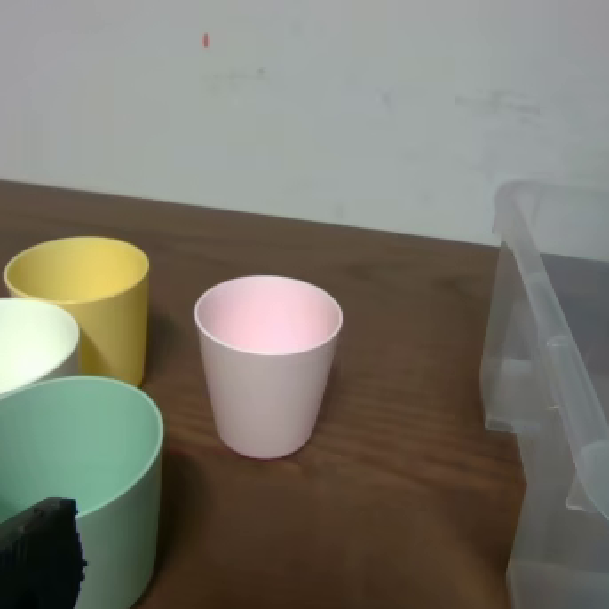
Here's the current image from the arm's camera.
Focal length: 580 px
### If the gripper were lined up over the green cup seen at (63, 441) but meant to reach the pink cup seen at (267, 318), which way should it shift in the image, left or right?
Right.

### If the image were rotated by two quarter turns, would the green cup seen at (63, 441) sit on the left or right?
Right.

